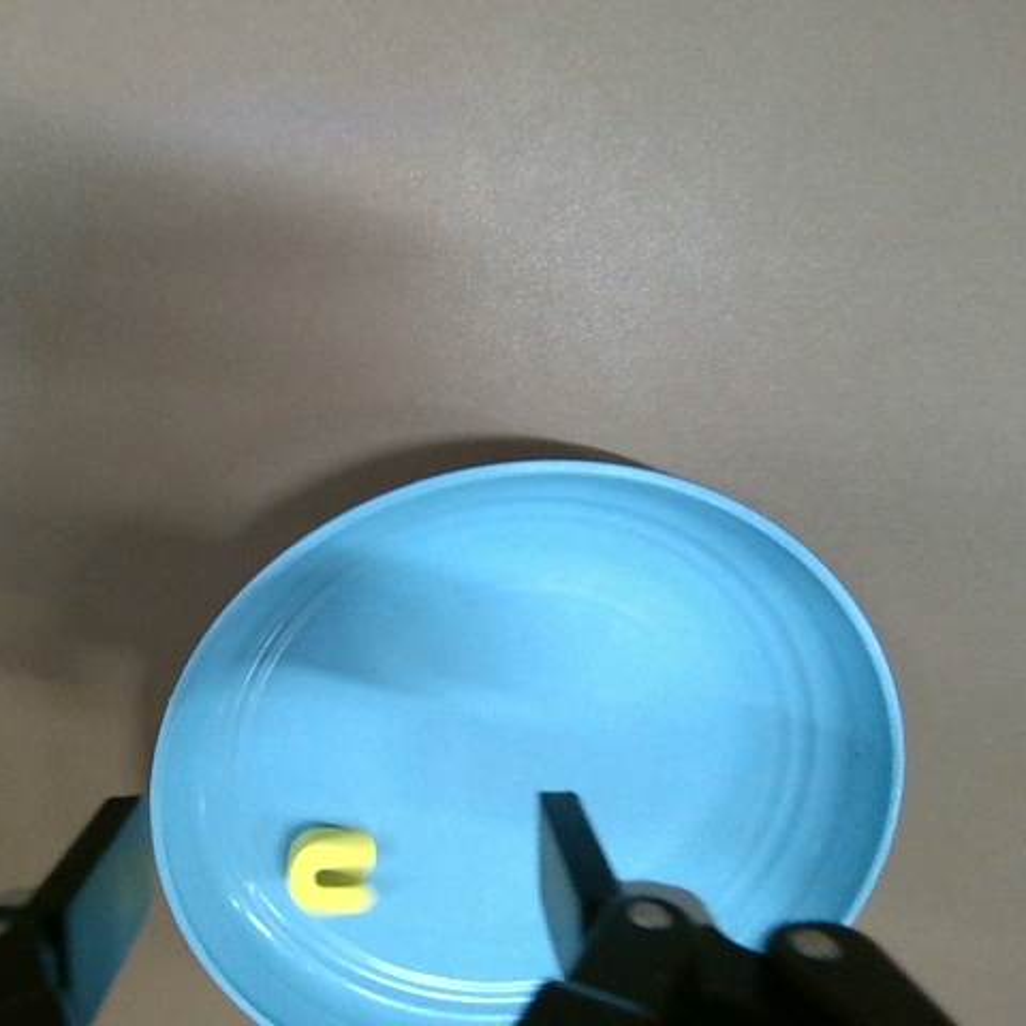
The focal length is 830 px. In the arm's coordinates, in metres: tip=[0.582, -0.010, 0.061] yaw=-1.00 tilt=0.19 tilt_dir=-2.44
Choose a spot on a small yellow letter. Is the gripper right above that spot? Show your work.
Small yellow letter: at (330, 866)
Going straight down, the gripper lands at: (349, 673)
Error right in the image ≈ -0.007 m
Error up in the image ≈ -0.059 m
Image right, in the arm's axes = (cos(yaw), sin(yaw)) = (cos(-1.00), sin(-1.00)) = (0.540, -0.841)
Image up, in the arm's axes = (-sin(yaw), cos(yaw)) = (0.841, 0.540)
Move = error right · image right + error up · image up = -0.007 · (0.540, -0.841) + (-0.059) · (0.841, 0.540) = (-0.053, -0.026) m
New position = tip + move = (0.582, -0.010) + (-0.053, -0.026) = (0.529, -0.036) m
Length of the move = √((-0.053)² + (-0.026)²) = 0.059 m
Lined up (within 0.02 m)? 0.059 ≥ 0.02, so no
